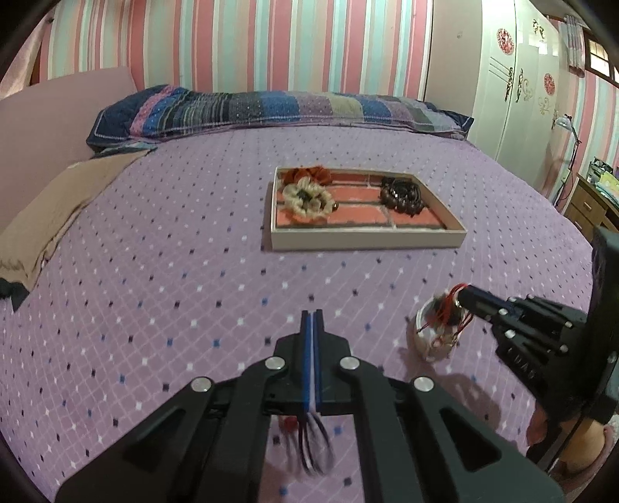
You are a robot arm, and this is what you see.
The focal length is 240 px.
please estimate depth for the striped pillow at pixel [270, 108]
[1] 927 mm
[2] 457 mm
1
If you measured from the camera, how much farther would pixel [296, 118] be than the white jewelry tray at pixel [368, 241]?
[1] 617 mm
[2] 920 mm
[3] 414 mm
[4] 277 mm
1
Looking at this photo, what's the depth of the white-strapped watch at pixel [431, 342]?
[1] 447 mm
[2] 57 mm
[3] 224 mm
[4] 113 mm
3
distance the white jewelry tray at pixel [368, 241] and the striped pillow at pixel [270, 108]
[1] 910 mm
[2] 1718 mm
1
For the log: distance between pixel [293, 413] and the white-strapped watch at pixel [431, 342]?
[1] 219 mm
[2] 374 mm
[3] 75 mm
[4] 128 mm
1
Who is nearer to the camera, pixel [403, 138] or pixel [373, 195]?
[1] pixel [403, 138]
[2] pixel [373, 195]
2
